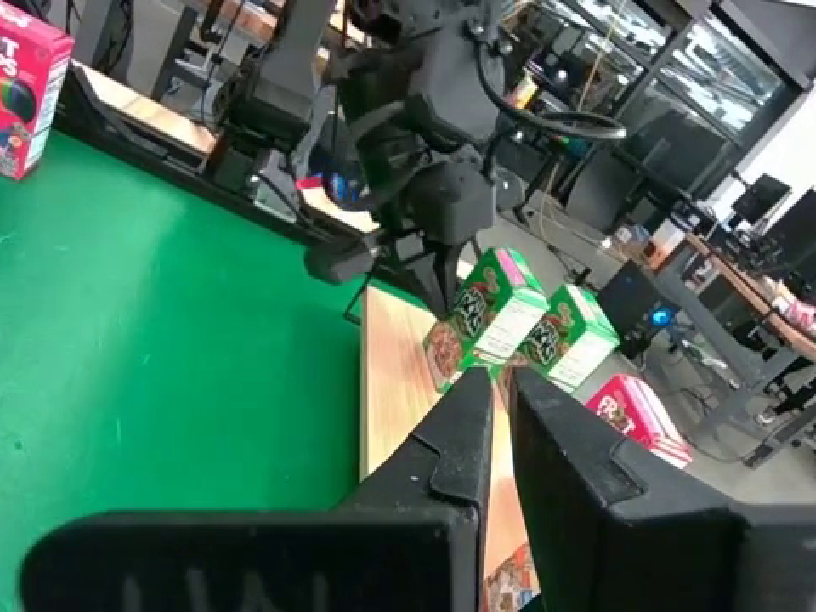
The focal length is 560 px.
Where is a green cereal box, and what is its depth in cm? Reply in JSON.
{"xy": [500, 306], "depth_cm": 45.9}
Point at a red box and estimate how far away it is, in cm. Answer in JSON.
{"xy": [624, 402], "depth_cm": 41.6}
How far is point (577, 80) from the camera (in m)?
4.61
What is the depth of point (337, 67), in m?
0.40
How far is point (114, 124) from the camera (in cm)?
55.6
